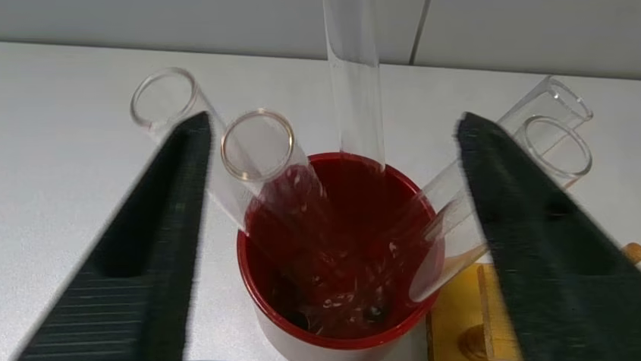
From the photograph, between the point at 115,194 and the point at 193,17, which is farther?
the point at 193,17

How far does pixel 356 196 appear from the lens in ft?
0.731

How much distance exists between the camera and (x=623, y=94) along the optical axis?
361mm

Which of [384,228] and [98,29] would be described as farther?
[98,29]

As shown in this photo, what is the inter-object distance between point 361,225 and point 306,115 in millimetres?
133

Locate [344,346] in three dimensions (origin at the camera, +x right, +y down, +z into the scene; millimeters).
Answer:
(8, 58, 178)

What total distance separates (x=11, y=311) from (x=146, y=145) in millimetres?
124

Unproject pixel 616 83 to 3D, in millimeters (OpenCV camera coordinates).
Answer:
(218, -71, 366)

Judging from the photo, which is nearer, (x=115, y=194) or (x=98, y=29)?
(x=115, y=194)

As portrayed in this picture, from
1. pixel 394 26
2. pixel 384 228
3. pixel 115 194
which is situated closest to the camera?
pixel 384 228

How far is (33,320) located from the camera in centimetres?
26.5

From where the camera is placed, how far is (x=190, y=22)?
0.344 m

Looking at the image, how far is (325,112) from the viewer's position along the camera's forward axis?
1.124 feet

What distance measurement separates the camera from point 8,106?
13.29 inches

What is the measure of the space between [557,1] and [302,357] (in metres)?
0.267

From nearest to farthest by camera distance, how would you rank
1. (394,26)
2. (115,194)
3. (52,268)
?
(52,268), (115,194), (394,26)

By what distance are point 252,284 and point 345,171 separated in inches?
2.52

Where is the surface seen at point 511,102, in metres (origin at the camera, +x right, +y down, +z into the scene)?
(0.137, -0.056, 0.354)

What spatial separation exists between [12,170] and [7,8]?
0.128 m

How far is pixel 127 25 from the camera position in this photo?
1.148 feet

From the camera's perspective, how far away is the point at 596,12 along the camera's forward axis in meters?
0.319

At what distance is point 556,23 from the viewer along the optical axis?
329mm

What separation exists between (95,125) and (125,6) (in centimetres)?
8.8
